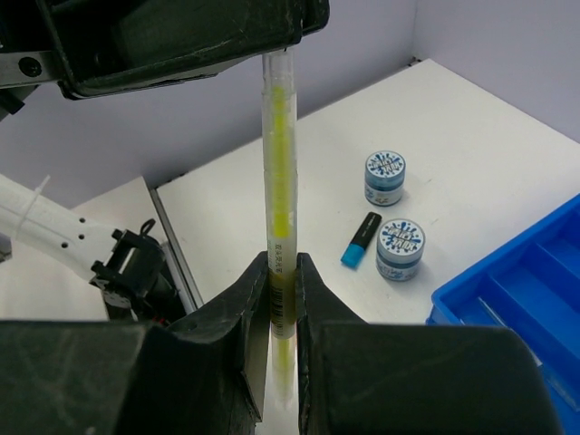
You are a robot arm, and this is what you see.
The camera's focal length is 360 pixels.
Which is further into the scene, point (x=236, y=48) or point (x=183, y=250)?
point (x=183, y=250)
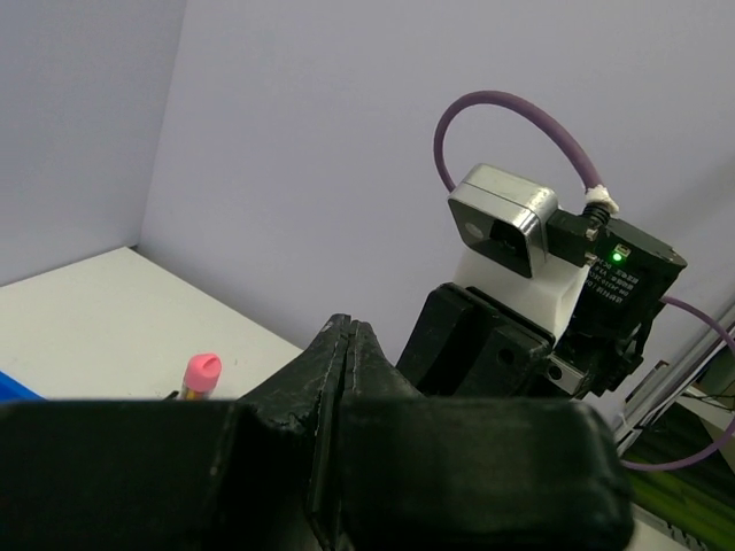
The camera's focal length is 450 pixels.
Which is further into the scene, point (x=549, y=71) or point (x=611, y=423)?
point (x=611, y=423)
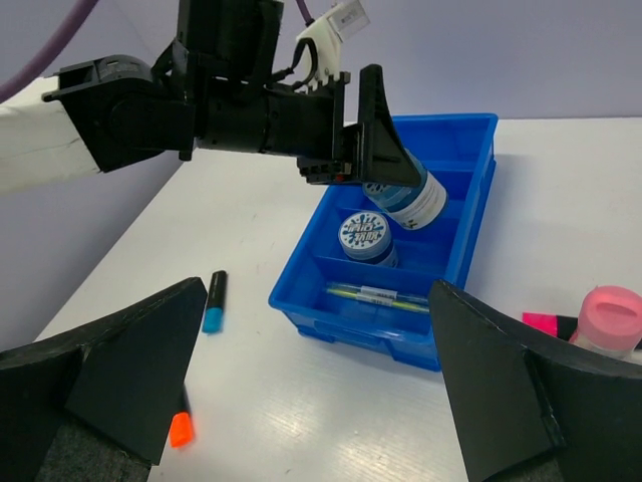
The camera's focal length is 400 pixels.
Which is further into the scene, point (x=605, y=178) or point (x=408, y=341)?
point (x=605, y=178)
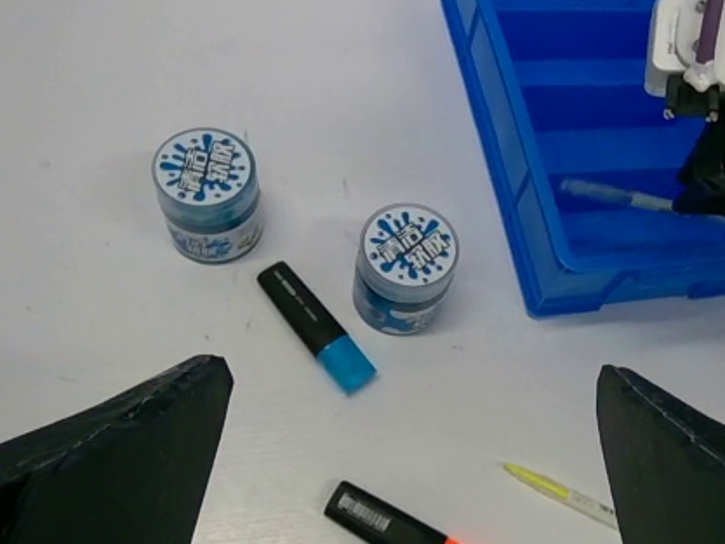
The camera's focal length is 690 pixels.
Which is further into the scene, point (x=675, y=433) or point (x=468, y=529)?
point (x=468, y=529)
